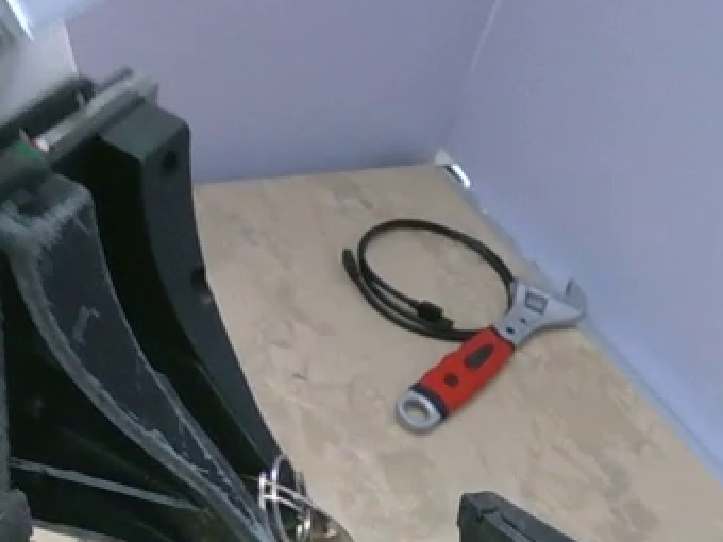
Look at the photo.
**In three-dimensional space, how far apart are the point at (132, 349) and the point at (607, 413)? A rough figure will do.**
60 centimetres.

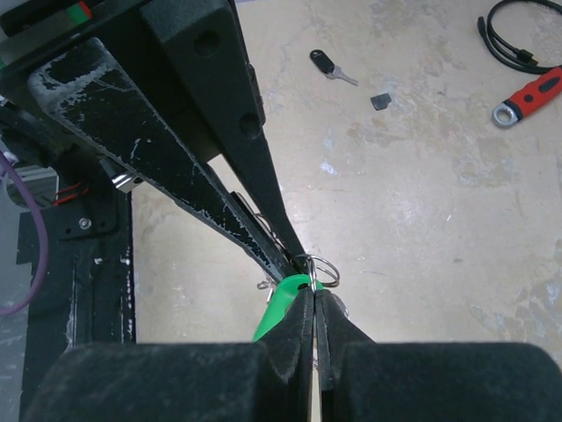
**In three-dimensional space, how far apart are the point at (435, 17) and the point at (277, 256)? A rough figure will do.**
57 centimetres.

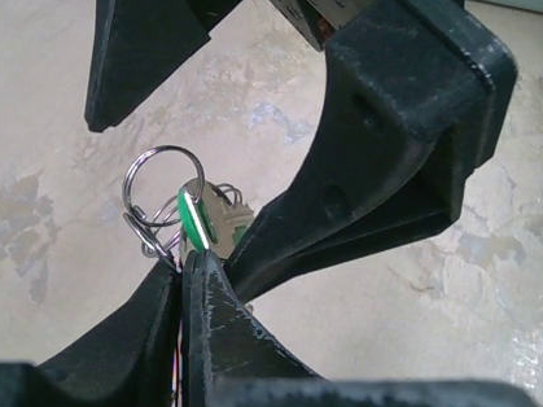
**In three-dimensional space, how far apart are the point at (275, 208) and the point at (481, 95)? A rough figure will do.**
7 centimetres.

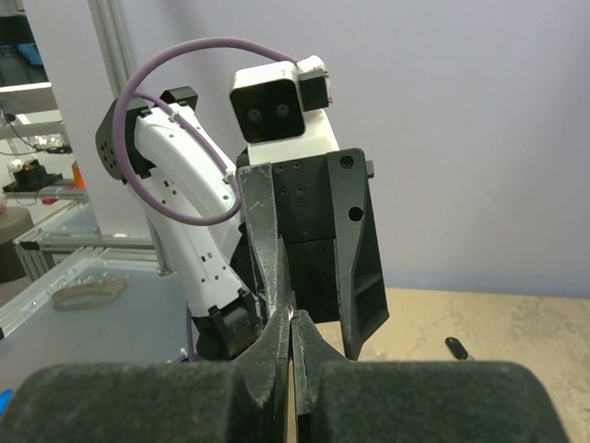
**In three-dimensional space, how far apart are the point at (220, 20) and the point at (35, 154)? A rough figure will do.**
138 centimetres.

